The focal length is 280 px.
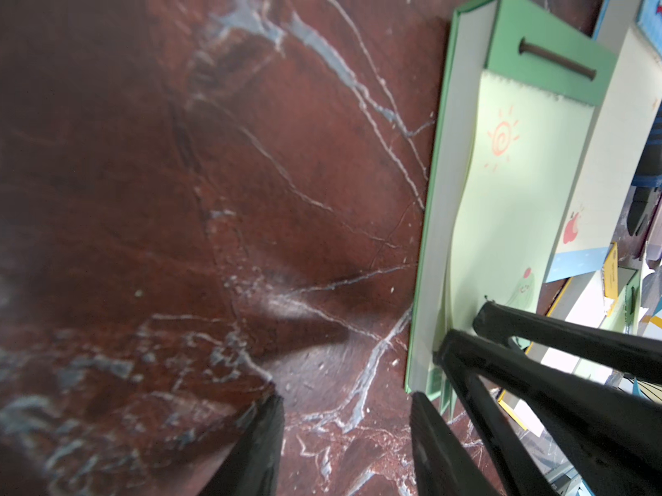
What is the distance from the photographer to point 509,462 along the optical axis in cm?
8.6

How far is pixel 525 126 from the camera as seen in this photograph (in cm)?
10.4

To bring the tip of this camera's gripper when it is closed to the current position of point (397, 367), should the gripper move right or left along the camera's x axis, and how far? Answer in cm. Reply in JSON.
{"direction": "right", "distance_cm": 2.6}

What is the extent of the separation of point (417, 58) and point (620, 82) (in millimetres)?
132

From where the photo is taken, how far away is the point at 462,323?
122mm

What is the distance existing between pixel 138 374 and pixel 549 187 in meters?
0.17

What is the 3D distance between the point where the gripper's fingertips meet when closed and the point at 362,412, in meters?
0.03

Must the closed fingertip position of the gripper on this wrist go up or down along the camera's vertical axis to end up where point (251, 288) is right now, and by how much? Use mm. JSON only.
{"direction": "up", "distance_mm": 39}

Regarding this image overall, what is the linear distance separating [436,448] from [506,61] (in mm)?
108

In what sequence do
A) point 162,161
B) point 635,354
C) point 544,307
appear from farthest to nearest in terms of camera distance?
1. point 544,307
2. point 635,354
3. point 162,161

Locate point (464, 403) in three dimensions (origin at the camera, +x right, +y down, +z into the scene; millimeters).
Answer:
(49, 53, 100)

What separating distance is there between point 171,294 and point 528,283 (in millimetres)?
163

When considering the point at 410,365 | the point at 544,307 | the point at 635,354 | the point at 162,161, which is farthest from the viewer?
the point at 544,307

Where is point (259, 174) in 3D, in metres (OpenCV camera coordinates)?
(-0.019, -0.018, 0.074)

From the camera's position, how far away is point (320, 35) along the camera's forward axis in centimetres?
7.2

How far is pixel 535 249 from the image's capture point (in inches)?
5.41

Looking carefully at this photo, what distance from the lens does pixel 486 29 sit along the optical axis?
0.08m

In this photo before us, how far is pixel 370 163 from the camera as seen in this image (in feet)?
0.30

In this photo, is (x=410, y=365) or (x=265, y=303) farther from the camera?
(x=410, y=365)

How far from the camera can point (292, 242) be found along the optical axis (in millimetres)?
84

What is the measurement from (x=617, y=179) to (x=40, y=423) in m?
0.28

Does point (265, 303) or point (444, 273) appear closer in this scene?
point (265, 303)

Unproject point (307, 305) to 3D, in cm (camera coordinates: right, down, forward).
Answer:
(-0.8, 1.8, 9.3)

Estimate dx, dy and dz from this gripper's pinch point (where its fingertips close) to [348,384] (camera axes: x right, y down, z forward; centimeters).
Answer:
(0.2, 0.2, 1.8)

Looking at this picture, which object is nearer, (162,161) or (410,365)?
(162,161)

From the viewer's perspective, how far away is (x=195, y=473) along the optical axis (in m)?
0.09

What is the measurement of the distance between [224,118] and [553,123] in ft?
0.43
